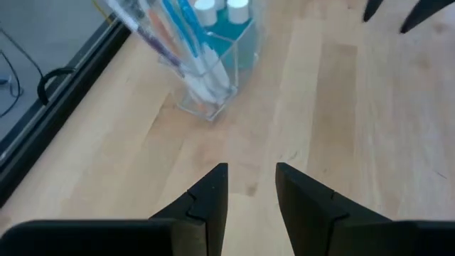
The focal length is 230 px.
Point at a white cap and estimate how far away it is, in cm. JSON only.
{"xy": [239, 15], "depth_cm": 24.6}
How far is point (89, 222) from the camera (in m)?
0.036
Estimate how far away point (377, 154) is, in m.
0.249
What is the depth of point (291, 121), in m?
0.276
